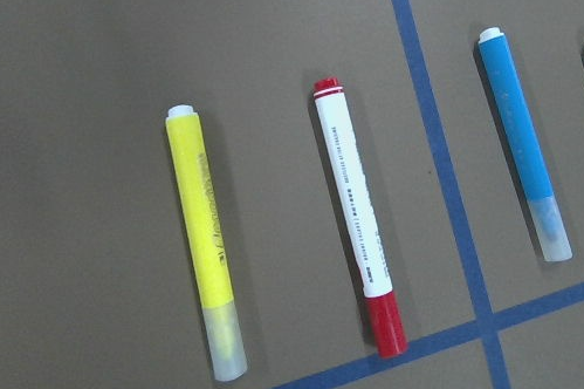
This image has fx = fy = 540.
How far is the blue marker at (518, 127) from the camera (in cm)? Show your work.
Real size: about 12.8 cm
Edges: (488, 28), (559, 260)
Size in the image = sqrt((559 - 488)^2 + (260 - 28)^2) = 243 px
Depth = focal length * real size / size in the image = 540 * 12.8 / 243 = 28.4 cm
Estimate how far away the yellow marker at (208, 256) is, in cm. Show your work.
Real size: about 13.0 cm
Edges: (179, 105), (232, 379)
Size in the image = sqrt((232 - 179)^2 + (379 - 105)^2) = 279 px
Depth = focal length * real size / size in the image = 540 * 13.0 / 279 = 25.2 cm
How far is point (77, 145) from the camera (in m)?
0.254
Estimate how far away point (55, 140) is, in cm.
25.3
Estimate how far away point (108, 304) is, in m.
0.252
